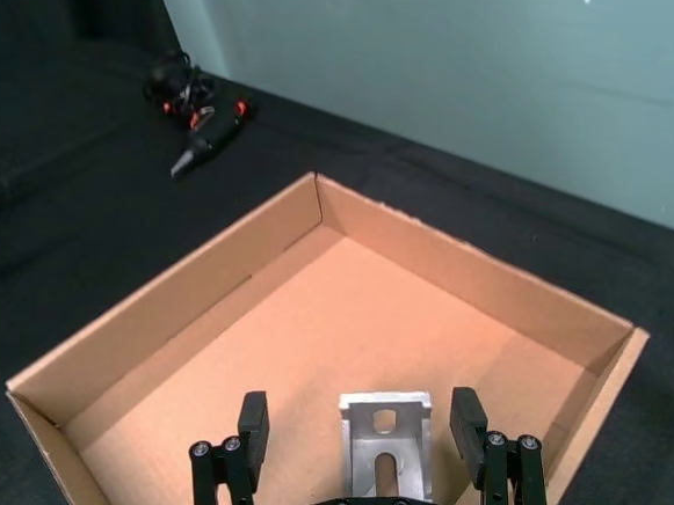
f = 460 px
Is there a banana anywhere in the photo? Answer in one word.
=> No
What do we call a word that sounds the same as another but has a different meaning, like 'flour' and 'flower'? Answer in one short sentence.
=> It is called a homophone.
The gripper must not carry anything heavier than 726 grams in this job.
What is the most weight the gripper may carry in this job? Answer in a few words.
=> 726 grams
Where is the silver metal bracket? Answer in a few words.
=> In the cardboard box
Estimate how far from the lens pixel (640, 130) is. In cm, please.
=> 51.4 centimeters
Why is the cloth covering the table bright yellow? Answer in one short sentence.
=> The cloth is black, not bright yellow.
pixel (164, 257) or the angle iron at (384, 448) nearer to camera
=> the angle iron at (384, 448)
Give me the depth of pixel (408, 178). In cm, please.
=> 34.8 centimeters
